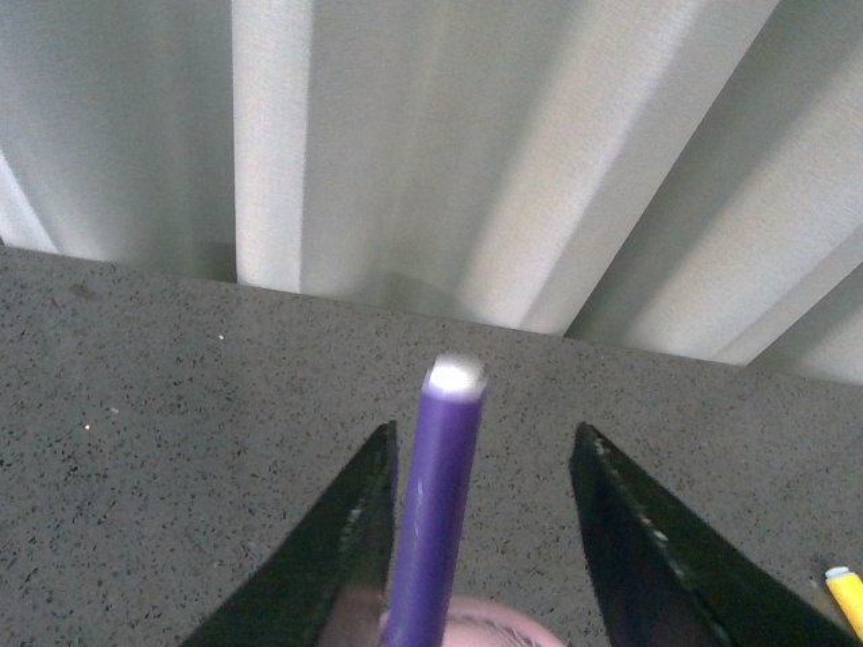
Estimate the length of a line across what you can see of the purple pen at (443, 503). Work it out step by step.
Real size ~ 1.1 cm
Opposite edges: (406, 498), (464, 507)
Size in the image = sqrt((464 - 406)**2 + (507 - 498)**2) = 59 px
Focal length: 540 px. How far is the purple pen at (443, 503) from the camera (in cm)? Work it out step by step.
Distance = focal length * real size / size in the image = 540 * 1.1 / 59 = 10.1 cm
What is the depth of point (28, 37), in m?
0.235
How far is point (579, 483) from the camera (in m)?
0.098
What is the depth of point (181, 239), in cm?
35.2
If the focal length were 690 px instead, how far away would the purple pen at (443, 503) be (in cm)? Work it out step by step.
Distance = focal length * real size / size in the image = 690 * 1.1 / 59 = 12.9 cm
